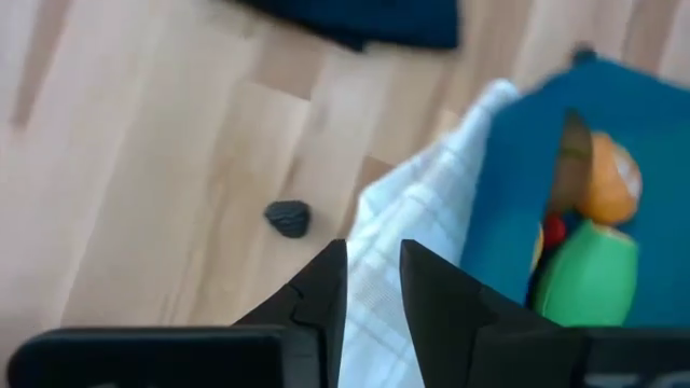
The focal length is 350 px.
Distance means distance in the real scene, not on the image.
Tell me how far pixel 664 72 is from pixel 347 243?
1.008 feet

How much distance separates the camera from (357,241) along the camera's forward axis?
21.1 cm

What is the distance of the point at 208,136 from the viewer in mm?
203

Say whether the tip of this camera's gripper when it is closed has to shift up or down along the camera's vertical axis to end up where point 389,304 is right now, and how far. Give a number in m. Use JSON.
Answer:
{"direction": "down", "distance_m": 0.044}

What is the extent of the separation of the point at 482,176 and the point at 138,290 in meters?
0.218

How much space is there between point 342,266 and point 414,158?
156 mm

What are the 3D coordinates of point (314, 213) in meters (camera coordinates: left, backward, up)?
(0.021, -0.221, -0.011)

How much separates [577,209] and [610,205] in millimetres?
20

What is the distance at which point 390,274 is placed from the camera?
0.204 m

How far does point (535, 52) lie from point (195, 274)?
0.281 metres

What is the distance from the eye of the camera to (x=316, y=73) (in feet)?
0.713

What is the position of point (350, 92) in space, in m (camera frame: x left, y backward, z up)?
(-0.002, -0.223, 0.067)

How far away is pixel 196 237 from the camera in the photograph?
204 millimetres

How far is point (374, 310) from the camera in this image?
0.658 feet

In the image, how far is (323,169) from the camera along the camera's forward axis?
22.1 centimetres

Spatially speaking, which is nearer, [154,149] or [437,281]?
[437,281]

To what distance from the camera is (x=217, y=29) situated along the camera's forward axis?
0.201m

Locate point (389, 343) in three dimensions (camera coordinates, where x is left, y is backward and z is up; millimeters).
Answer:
(-25, -208, -87)

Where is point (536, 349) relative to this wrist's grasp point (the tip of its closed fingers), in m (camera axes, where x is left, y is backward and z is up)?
(-0.014, 0.066, 0.000)

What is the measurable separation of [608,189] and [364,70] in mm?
170

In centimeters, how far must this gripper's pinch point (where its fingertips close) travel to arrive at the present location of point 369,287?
9.6

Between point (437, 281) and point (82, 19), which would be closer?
point (437, 281)

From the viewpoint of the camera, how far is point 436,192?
0.705 feet

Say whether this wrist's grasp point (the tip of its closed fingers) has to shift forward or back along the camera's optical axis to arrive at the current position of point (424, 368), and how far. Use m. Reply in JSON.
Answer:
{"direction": "back", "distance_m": 0.024}
